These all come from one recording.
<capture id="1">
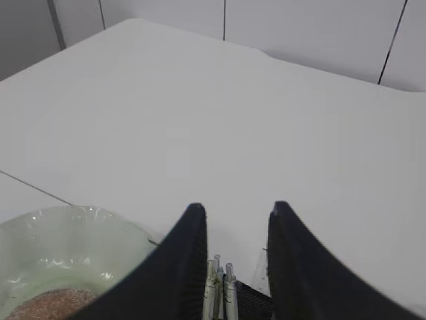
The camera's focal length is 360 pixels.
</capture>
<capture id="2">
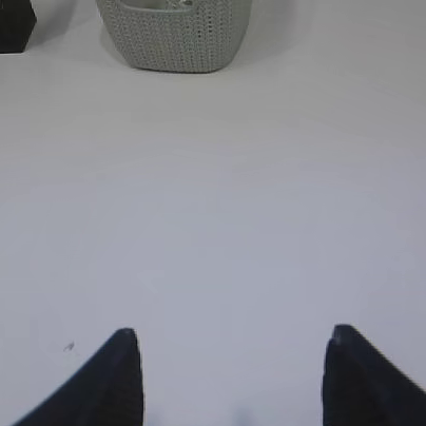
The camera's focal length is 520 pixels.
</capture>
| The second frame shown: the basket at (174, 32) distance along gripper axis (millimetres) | 441 |
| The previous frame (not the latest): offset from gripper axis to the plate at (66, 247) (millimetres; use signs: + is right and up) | [-200, -233] |
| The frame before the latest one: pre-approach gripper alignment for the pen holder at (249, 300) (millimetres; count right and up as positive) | [+14, -190] |
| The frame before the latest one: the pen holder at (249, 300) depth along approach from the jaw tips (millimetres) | 133 |
